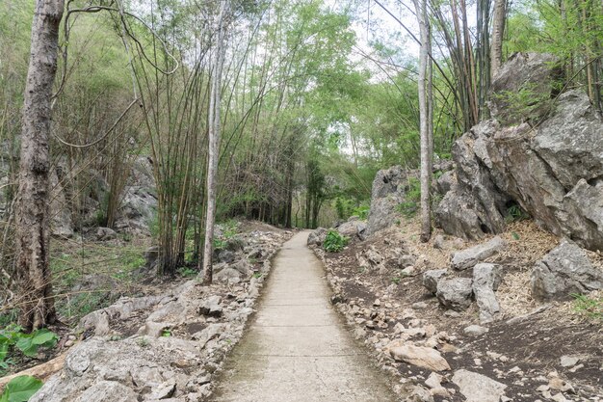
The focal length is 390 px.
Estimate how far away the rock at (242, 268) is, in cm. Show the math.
Endpoints: (234, 263), (252, 275)
Physical span ~ 33.7 cm
Span in the image = sqrt((252 - 234)**2 + (275 - 263)**2) = 22 px
Depth = focal length * physical span / span in the image = 390 * 33.7 / 22 = 597.4 cm
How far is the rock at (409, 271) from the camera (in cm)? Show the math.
Endpoints: (400, 272), (416, 270)
Physical span ~ 21.2 cm
Span in the image = sqrt((416 - 400)**2 + (272 - 270)**2) = 16 px
Depth = focal length * physical span / span in the image = 390 * 21.2 / 16 = 516.8 cm
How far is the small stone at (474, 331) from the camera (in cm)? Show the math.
Endpoints: (463, 329), (487, 331)
Physical span ~ 19.4 cm
Span in the image = sqrt((487 - 463)**2 + (331 - 329)**2) = 24 px
Depth = focal length * physical span / span in the image = 390 * 19.4 / 24 = 315.2 cm
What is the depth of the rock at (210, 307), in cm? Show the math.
Endpoints: (198, 306), (222, 306)
Physical span ~ 24.6 cm
Span in the image = 222 - 198 = 24 px
Depth = focal length * physical span / span in the image = 390 * 24.6 / 24 = 399.8 cm
